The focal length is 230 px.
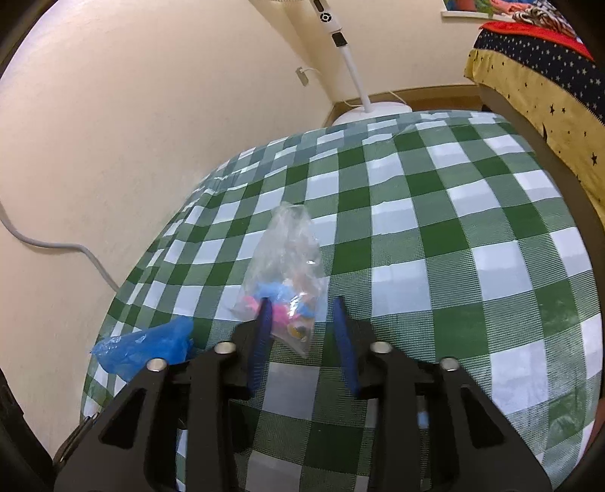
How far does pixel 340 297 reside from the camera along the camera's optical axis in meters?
0.116

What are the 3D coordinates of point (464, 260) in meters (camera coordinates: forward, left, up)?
(0.103, -0.087, -0.007)

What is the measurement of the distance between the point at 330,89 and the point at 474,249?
4.159ft

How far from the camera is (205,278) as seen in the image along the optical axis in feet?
0.663

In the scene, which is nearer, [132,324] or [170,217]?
[132,324]

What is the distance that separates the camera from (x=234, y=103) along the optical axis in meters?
0.476

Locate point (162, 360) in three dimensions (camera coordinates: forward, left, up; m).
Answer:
(0.064, 0.049, -0.039)

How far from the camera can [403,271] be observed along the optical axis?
0.120 meters

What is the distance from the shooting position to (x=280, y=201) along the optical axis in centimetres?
22.4

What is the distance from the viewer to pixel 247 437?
0.319ft

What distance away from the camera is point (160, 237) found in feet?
1.020

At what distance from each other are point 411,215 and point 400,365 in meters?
0.104

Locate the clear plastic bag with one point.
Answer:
(284,257)

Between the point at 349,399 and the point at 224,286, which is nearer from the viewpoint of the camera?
the point at 349,399

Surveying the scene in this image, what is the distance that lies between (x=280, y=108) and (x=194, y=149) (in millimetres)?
408

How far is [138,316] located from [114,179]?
0.678 feet

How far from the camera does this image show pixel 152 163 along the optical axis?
12.11 inches

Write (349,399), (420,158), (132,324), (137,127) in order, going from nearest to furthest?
(349,399)
(420,158)
(132,324)
(137,127)
